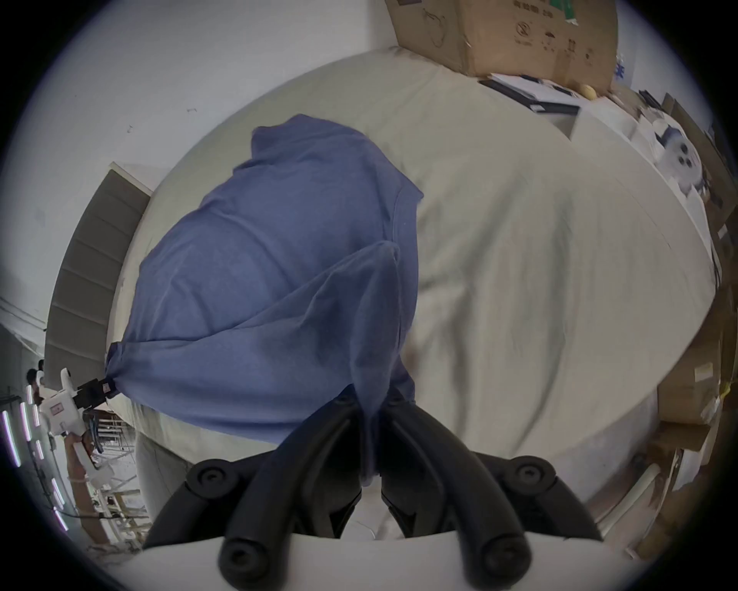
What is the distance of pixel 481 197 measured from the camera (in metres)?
0.175

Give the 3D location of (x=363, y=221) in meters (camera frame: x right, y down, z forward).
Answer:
(-0.005, -0.067, 0.189)

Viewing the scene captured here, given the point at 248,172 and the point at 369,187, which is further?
the point at 248,172

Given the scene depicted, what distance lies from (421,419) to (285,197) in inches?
10.01

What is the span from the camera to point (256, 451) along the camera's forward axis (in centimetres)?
15.8

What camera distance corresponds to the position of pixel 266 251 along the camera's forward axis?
0.209m

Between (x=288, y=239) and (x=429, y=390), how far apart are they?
0.187m

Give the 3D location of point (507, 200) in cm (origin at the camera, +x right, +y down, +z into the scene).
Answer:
(13.0, -9.0, 16.7)

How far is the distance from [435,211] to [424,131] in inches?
5.47

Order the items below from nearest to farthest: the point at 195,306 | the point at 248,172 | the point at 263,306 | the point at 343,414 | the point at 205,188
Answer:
1. the point at 343,414
2. the point at 263,306
3. the point at 195,306
4. the point at 248,172
5. the point at 205,188

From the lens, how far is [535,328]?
0.130 meters

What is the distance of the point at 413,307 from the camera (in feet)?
0.532

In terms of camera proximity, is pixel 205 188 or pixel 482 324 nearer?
pixel 482 324

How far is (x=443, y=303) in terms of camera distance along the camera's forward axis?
15.7 centimetres

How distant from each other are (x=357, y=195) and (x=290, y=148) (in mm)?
175

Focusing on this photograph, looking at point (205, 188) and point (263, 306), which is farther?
point (205, 188)

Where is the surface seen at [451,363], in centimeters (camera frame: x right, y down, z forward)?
(5.8, 4.7, 14.2)

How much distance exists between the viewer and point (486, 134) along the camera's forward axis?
19.9cm

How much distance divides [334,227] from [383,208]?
0.048 meters

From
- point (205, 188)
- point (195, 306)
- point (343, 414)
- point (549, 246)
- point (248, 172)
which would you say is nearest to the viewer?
point (343, 414)

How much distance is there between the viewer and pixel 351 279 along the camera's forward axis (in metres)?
0.159

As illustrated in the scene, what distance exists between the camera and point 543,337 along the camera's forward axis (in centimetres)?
12.6

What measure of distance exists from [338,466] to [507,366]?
12.8 cm
